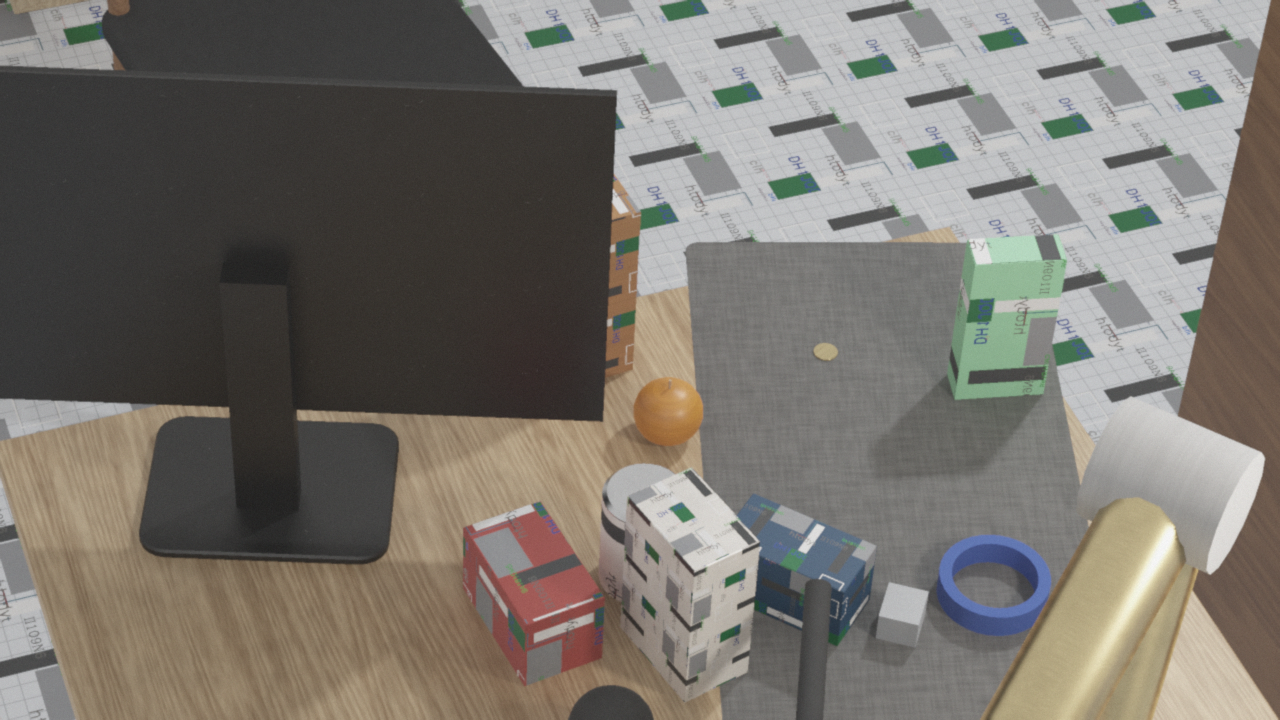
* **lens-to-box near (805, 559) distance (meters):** 2.6
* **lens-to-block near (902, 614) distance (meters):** 2.6
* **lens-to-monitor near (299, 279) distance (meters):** 2.6
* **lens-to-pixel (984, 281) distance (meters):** 2.8
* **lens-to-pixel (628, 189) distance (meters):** 4.5
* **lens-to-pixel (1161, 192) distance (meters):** 4.6
